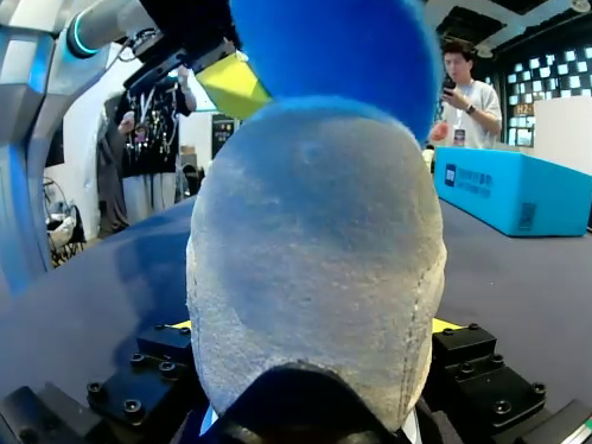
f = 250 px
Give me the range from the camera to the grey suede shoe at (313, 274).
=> The camera is 4.9 cm from the grey suede shoe at (313, 274).
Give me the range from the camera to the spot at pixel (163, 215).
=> The camera is 43.2 cm from the spot at pixel (163, 215).
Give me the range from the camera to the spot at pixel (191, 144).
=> The camera is 360.0 cm from the spot at pixel (191, 144).
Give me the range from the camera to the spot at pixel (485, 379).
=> The camera is 4.6 cm from the spot at pixel (485, 379).
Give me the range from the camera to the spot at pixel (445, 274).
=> The camera is 21.7 cm from the spot at pixel (445, 274).
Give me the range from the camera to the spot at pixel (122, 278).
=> The camera is 20.6 cm from the spot at pixel (122, 278).
